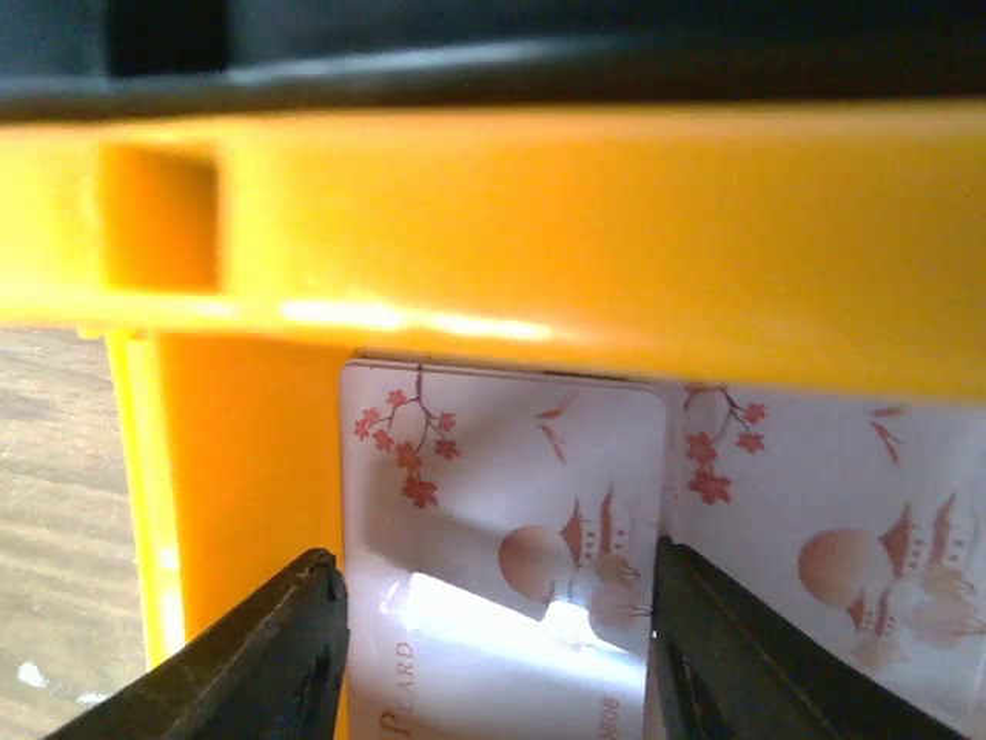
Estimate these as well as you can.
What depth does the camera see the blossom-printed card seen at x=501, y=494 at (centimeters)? 8.9
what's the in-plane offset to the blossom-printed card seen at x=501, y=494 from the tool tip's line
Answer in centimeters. right: 0.0; up: 1.6
